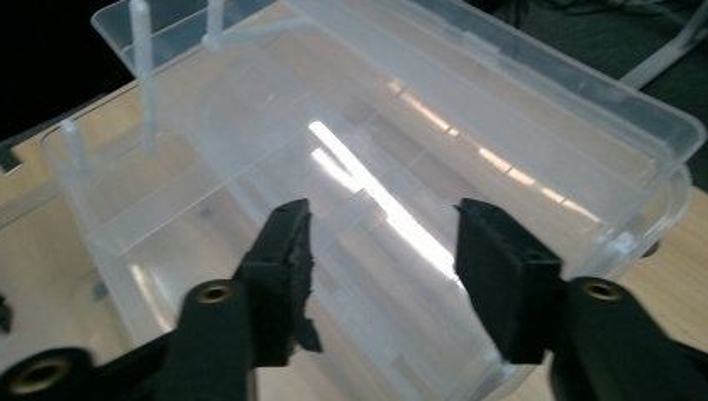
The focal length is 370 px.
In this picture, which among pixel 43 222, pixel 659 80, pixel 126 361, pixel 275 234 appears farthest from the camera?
pixel 659 80

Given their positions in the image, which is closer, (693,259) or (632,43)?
(693,259)

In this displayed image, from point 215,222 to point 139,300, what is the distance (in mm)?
97

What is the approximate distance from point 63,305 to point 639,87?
5.192 ft

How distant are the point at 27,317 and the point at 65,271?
0.047 meters

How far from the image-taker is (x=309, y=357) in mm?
297

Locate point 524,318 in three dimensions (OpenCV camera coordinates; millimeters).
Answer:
(33, 23, 71)

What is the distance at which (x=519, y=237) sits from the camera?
77 mm

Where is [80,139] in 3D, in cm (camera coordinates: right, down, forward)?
(-19.7, -4.4, 26.2)

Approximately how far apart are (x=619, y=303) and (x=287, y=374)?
0.278m

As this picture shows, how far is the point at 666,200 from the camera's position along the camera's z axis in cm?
20.2

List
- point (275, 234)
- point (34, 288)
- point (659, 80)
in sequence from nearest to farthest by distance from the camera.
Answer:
1. point (275, 234)
2. point (34, 288)
3. point (659, 80)

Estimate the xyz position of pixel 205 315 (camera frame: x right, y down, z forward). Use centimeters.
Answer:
(-2.5, 2.0, 6.3)

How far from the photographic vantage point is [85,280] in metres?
0.351

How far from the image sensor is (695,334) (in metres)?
0.283

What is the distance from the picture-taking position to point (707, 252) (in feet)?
1.029

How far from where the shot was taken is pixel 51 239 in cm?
37.9

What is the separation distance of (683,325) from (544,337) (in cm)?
31.5

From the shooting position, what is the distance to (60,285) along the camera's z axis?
0.351 metres

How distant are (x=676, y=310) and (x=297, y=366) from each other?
30.7 centimetres

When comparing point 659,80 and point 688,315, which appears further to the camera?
point 659,80

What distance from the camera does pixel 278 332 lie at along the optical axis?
76 mm
